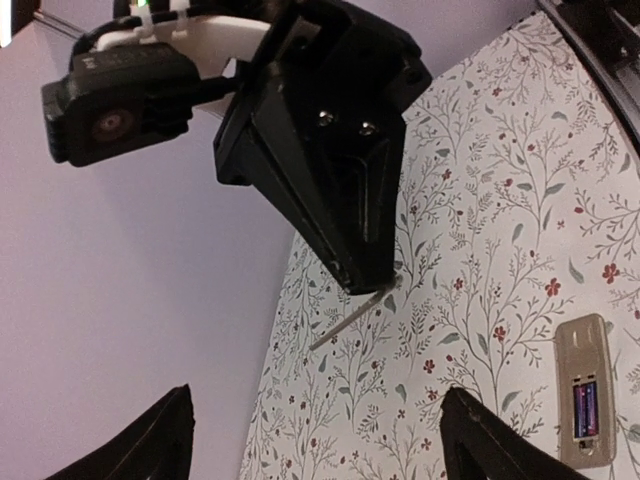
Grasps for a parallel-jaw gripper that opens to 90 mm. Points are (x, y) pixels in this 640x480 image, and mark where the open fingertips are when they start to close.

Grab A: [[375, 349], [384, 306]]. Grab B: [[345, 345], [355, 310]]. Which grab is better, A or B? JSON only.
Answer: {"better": "B", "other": "off_balance"}

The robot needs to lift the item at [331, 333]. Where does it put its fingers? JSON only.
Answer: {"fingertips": [[345, 336], [366, 312]]}

